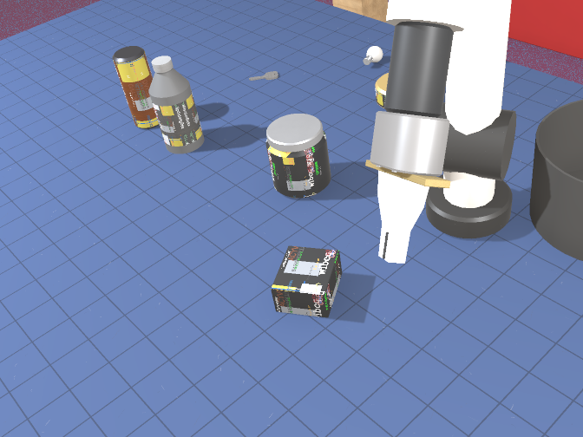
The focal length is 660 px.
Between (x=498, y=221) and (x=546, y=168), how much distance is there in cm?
9.7

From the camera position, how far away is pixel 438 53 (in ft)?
1.710

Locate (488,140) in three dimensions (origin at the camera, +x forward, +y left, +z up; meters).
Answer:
(0.752, -0.226, 0.090)

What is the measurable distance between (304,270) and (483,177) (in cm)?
24.5

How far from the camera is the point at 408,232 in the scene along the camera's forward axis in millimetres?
557

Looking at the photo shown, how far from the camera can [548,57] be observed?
8.109 ft

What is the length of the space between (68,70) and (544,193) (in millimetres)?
1005

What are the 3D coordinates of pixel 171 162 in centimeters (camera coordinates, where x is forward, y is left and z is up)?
(106.4, 19.2, 9.0)

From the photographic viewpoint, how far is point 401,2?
516 mm

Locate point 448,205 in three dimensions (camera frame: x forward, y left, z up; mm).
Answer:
(837, -202, 16)

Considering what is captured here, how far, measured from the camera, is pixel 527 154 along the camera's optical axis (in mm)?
952

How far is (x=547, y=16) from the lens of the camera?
2446 millimetres

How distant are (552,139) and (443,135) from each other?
0.399 meters

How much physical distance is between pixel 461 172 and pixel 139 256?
0.439 m

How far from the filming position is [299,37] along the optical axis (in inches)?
53.19

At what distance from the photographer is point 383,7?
2.353 meters

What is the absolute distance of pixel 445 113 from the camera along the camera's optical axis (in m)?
0.780
